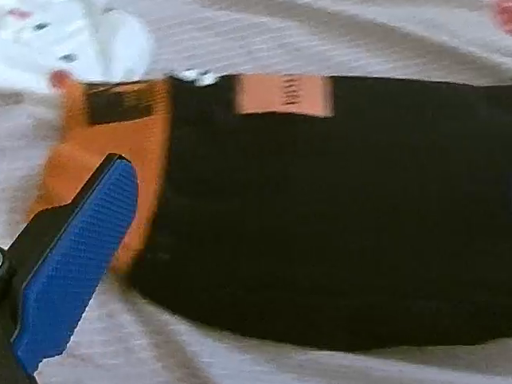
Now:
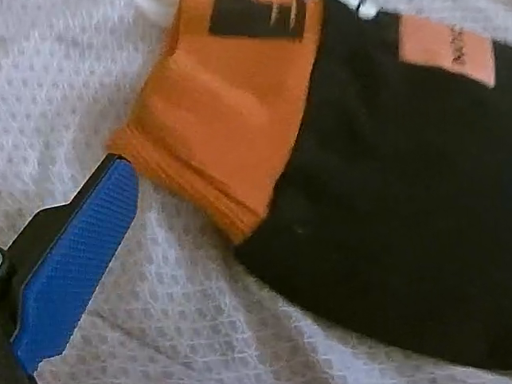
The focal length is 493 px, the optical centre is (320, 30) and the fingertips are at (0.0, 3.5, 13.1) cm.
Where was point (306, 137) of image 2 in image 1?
[167, 188]
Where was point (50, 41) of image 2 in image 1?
out of view
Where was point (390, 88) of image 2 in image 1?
[234, 137]
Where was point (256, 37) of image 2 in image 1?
[119, 119]
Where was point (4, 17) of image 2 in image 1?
out of view
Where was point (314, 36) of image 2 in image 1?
[163, 109]
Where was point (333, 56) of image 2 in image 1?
[180, 121]
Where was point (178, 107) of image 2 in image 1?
[69, 182]
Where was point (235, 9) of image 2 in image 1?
[101, 101]
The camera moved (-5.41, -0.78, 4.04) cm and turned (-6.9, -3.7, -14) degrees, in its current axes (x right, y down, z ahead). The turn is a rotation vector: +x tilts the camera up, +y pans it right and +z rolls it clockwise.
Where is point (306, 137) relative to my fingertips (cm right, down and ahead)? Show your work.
In image 1: (167, 188)
Lens distortion: too large to triangulate
Estimated depth ≈ 14.6 cm
Right of the camera = (x − centre x) × depth ÷ focal length = (306 − 320) × 14.6 ÷ 493 = -0.4 cm
Down from the camera = (y − centre y) × depth ÷ focal length = (137 − 30) × 14.6 ÷ 493 = 3.2 cm
Offset = (right, down, depth) − fingertips = (-0.4, 3.2, 14.6) − (0.0, 3.5, 13.1) = (-0.4, -0.3, 1.5) cm
Between the fingers? no
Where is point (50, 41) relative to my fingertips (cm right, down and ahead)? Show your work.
In image 1: out of view, so can't triangulate
Estimated depth ≈ 14.1 cm
Right of the camera ≈ -8.7 cm
Down from the camera ≈ 0.4 cm
Offset = (right, down, depth) − fingertips = (-8.7, 0.4, 14.1) − (0.0, 3.5, 13.1) = (-8.7, -3.1, 1.0) cm
Between the fingers? no
